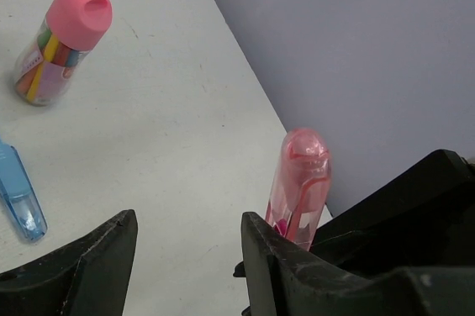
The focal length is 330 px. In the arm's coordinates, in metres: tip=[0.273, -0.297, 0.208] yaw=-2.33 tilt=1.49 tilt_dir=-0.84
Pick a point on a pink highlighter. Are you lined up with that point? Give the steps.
Pink highlighter: at (302, 181)
Where the gripper would land if lowered straight down: (40, 293)
Error right in the picture ≈ -0.005 m (measured parallel to the ground, though from here the point appears right of the landing spot)
Error up in the picture ≈ -0.011 m (measured parallel to the ground, though from here the point appears above the landing spot)
Picture right, in the arm's axes = (cos(yaw), sin(yaw)) = (cos(-2.33), sin(-2.33)) = (-0.688, -0.725)
Picture up, in the arm's axes = (-sin(yaw), cos(yaw)) = (0.725, -0.688)
Move = error right × picture right + error up × picture up = -0.005 × (-0.688, -0.725) + (-0.011) × (0.725, -0.688) = (-0.005, 0.011) m
Target = tip + move = (0.273, -0.297) + (-0.005, 0.011) = (0.268, -0.286) m
Length of the move = √((-0.005)² + 0.011²) = 0.012 m
Lined up (within 0.02 m)? 0.012 < 0.02, so yes
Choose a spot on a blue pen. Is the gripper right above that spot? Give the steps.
Blue pen: at (1, 159)
Where the gripper would land if lowered straight down: (40, 293)
Error right in the picture ≈ -0.063 m
Error up in the picture ≈ 0.096 m
Picture right, in the arm's axes = (cos(yaw), sin(yaw)) = (cos(-2.33), sin(-2.33)) = (-0.688, -0.725)
Picture up, in the arm's axes = (-sin(yaw), cos(yaw)) = (0.725, -0.688)
Move = error right × picture right + error up × picture up = -0.063 × (-0.688, -0.725) + 0.096 × (0.725, -0.688) = (0.113, -0.020) m
Target = tip + move = (0.273, -0.297) + (0.113, -0.020) = (0.386, -0.317) m
Length of the move = √(0.113² + (-0.020)²) = 0.115 m
Lined up (within 0.02 m)? 0.115 ≥ 0.02, so no
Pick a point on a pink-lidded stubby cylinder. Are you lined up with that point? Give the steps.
Pink-lidded stubby cylinder: at (77, 20)
Where the gripper would land if lowered straight down: (40, 293)
Error right in the picture ≈ -0.061 m (measured parallel to the ground, though from here the point appears right of the landing spot)
Error up in the picture ≈ 0.161 m
Picture right, in the arm's axes = (cos(yaw), sin(yaw)) = (cos(-2.33), sin(-2.33)) = (-0.688, -0.725)
Picture up, in the arm's axes = (-sin(yaw), cos(yaw)) = (0.725, -0.688)
Move = error right × picture right + error up × picture up = -0.061 × (-0.688, -0.725) + 0.161 × (0.725, -0.688) = (0.159, -0.067) m
Target = tip + move = (0.273, -0.297) + (0.159, -0.067) = (0.432, -0.364) m
Length of the move = √(0.159² + (-0.067)²) = 0.173 m
Lined up (within 0.02 m)? 0.173 ≥ 0.02, so no
